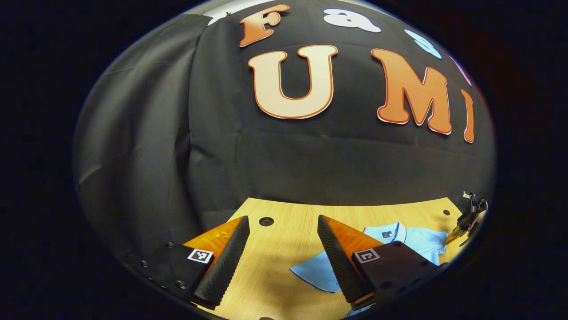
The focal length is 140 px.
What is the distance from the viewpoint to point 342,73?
33.7 centimetres

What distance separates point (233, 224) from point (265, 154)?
0.44 metres

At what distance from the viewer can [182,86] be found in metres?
0.39

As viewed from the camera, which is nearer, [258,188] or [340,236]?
[340,236]

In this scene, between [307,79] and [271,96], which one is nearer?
[307,79]

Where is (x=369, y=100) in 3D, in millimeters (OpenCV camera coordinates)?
(268, -220, 343)

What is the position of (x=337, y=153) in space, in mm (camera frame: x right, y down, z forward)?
(185, -37, 462)

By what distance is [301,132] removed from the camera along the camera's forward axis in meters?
0.47

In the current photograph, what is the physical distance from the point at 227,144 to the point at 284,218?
0.41m

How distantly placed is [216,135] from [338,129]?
1.529 ft

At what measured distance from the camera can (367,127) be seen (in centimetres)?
38.6

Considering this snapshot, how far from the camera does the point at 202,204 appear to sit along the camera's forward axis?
540 mm

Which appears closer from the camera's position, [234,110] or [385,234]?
[385,234]

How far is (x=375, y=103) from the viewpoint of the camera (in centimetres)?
33.9

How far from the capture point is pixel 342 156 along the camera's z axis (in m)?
0.46

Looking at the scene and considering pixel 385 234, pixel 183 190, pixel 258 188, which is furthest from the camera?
pixel 258 188

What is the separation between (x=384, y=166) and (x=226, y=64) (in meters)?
0.81

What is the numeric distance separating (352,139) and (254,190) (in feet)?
1.54

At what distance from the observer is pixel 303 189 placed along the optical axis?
22.15 inches

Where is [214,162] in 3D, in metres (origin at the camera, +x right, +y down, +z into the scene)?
(-0.294, -0.001, 0.552)

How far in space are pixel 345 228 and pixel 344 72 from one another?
1.551ft

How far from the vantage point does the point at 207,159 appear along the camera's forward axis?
0.54 metres

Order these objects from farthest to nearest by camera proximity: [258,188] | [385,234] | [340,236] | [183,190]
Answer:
[258,188], [183,190], [385,234], [340,236]
